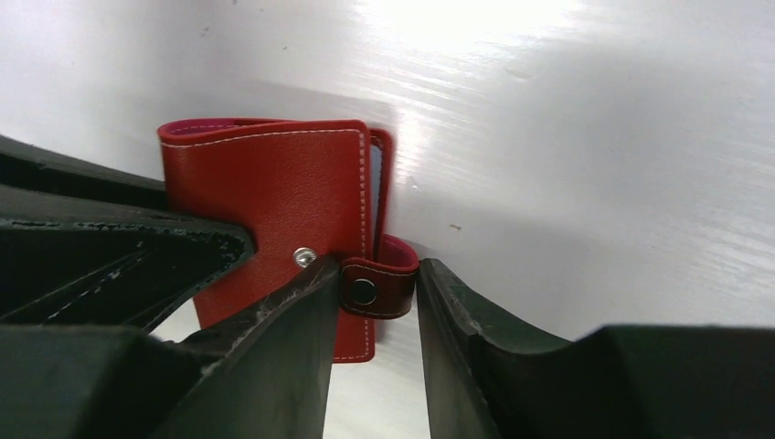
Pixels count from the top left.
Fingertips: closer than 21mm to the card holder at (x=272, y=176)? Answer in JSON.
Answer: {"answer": false}
